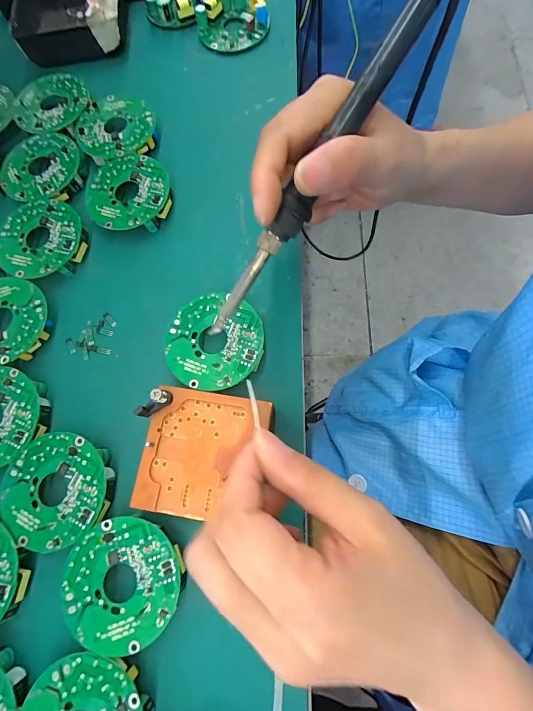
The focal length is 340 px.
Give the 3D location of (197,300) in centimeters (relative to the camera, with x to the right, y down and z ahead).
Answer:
(-4.6, -3.7, 23.0)

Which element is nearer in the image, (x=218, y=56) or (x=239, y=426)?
(x=239, y=426)

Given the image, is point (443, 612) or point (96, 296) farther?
point (96, 296)

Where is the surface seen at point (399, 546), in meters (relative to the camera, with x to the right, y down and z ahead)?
(0.051, 0.073, 0.130)

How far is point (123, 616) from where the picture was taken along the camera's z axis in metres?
0.182

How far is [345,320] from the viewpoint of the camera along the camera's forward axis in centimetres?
101.4

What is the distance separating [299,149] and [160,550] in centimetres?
22.3

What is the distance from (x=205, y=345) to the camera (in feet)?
0.729

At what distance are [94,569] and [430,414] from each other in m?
0.302

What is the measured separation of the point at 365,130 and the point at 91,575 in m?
0.275

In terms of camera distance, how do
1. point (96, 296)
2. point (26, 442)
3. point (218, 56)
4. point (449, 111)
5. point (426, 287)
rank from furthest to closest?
point (449, 111)
point (426, 287)
point (218, 56)
point (96, 296)
point (26, 442)

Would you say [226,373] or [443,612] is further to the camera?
[226,373]

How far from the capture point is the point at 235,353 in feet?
0.715

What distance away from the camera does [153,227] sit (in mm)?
260

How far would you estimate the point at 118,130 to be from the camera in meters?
0.271

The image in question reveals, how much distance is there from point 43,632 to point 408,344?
1.203 ft

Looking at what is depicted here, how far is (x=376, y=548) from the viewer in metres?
0.125

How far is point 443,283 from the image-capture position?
39.86 inches

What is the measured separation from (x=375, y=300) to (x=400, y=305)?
74 millimetres

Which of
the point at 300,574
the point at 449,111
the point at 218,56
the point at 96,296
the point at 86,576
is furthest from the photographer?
the point at 449,111

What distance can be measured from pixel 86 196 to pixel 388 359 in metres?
0.328

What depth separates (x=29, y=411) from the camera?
215mm

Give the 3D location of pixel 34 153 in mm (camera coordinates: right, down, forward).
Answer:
(-186, -162, 273)
